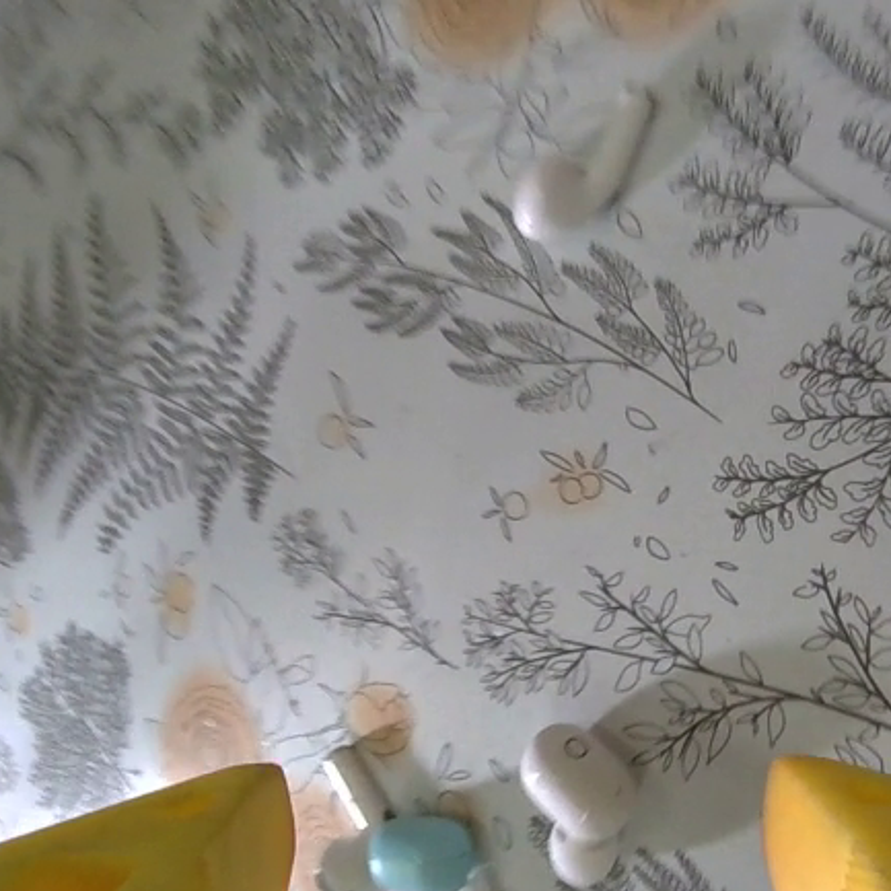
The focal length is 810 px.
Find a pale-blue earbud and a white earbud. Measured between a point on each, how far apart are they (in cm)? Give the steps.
Pale-blue earbud: pixel (420, 854), depth ≈ 15.4 cm
White earbud: pixel (579, 793), depth ≈ 13.8 cm
Difference in the image plane ≈ 3.4 cm
Depth difference = 15.4 - 13.8 = 1.6 cm
Straight-line distance = √(difference in the image plane² + depth difference²) = √(3.4² + 1.6²) = 3.8 cm
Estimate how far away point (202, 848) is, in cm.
7.1
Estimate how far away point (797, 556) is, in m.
0.132
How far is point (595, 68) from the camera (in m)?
0.154
